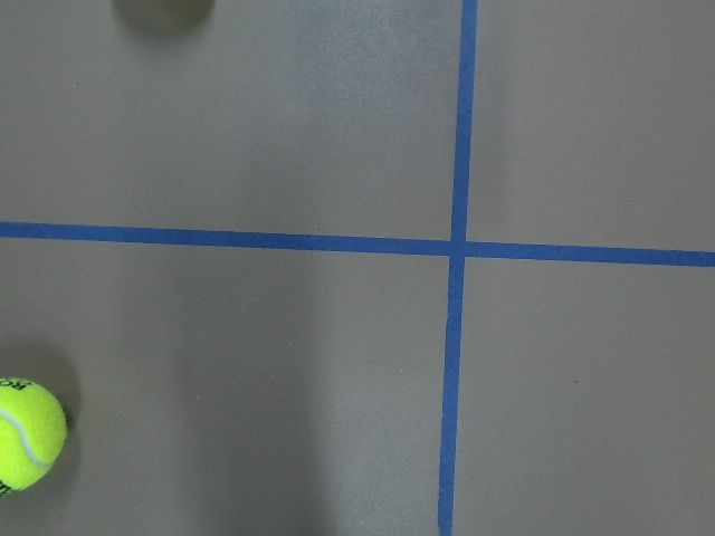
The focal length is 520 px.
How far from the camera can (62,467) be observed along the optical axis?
0.340 meters

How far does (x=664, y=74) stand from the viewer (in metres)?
0.337

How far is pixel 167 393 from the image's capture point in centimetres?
34.0

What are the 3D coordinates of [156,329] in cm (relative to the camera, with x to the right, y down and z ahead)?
(-13.2, 4.2, 34.0)

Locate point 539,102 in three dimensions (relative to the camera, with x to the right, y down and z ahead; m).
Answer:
(0.119, -0.108, 0.338)

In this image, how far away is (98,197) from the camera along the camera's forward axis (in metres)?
0.338

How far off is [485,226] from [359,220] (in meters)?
0.083

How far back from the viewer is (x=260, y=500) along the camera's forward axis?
341 millimetres

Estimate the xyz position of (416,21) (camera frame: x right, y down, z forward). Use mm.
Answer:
(38, -160, 338)

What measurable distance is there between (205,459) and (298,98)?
24.6 cm

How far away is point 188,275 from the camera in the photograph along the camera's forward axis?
0.339 m

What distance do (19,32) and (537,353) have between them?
402 millimetres

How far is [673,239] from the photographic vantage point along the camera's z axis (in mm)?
339

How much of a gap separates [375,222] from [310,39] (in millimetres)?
128

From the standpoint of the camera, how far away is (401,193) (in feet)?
1.111

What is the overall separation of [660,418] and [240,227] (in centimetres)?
30.6

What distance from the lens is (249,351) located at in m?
0.340

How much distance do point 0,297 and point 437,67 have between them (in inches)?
12.80
